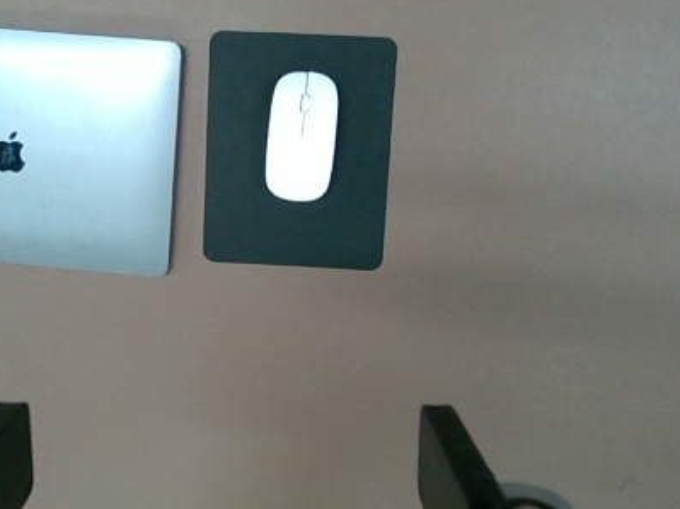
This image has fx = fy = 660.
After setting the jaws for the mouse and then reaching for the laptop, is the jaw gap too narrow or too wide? Too narrow
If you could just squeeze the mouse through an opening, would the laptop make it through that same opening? No
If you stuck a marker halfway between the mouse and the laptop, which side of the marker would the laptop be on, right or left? Left
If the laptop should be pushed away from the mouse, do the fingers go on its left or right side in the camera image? Right
